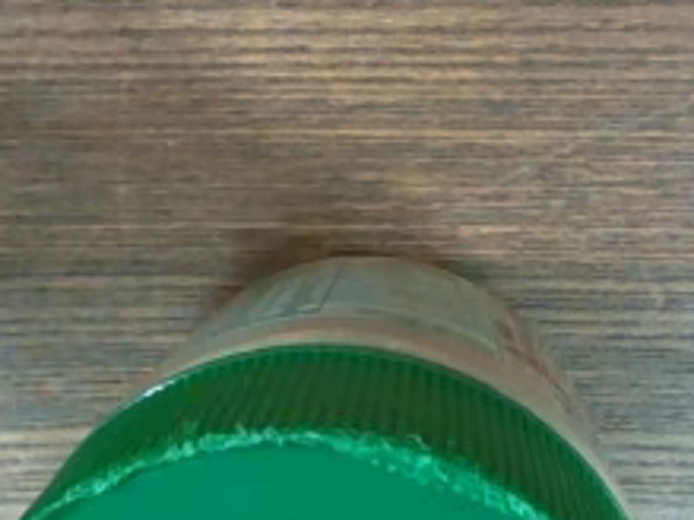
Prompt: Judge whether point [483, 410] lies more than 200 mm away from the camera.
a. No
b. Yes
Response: a. No

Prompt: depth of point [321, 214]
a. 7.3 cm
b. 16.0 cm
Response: b. 16.0 cm

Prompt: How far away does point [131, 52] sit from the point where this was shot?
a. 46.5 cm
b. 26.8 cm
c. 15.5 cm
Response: c. 15.5 cm

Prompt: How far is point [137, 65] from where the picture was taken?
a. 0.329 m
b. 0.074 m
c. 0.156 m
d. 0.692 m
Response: c. 0.156 m

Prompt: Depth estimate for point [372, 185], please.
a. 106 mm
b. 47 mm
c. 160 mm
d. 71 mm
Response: c. 160 mm

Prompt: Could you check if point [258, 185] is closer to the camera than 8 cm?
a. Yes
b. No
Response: b. No

